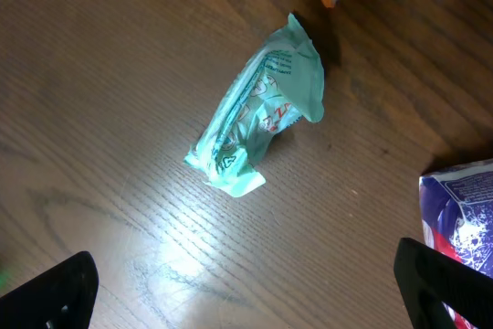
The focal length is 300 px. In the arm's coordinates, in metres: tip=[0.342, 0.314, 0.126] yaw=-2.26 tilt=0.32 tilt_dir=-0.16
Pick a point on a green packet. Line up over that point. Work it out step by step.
Green packet: at (251, 119)
Where the gripper would land: (267, 183)
Offset right in the picture: about -0.007 m
Offset up in the picture: about 0.048 m
Picture right, in the arm's axes = (cos(yaw), sin(yaw)) = (cos(-2.26), sin(-2.26)) = (-0.636, -0.772)
Picture up, in the arm's axes = (-sin(yaw), cos(yaw)) = (0.772, -0.636)
Move = offset right * picture right + offset up * picture up = -0.007 * (-0.636, -0.772) + 0.048 * (0.772, -0.636) = (0.042, -0.025) m
Target = tip + move = (0.342, 0.314) + (0.042, -0.025) = (0.384, 0.289) m
Length of the move = sqrt(0.042^2 + (-0.025)^2) = 0.049 m
Lined up to begin with (within 0.02 m)? 0.049 >= 0.02, so no
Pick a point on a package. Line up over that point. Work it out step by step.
Package: at (476, 196)
Where the gripper would land: (267, 183)
Offset right in the picture: about 0.118 m
Offset up in the picture: about 0.008 m (measured parallel to the ground, though from here the point appears below the landing spot)
Picture right, in the arm's axes = (cos(yaw), sin(yaw)) = (cos(-2.26), sin(-2.26)) = (-0.636, -0.772)
Picture up, in the arm's axes = (-sin(yaw), cos(yaw)) = (0.772, -0.636)
Move = offset right * picture right + offset up * picture up = 0.118 * (-0.636, -0.772) + 0.008 * (0.772, -0.636) = (-0.069, -0.096) m
Target = tip + move = (0.342, 0.314) + (-0.069, -0.096) = (0.273, 0.218) m
Length of the move = sqrt((-0.069)^2 + (-0.096)^2) = 0.118 m
Lined up to begin with (within 0.02 m)? 0.118 >= 0.02, so no
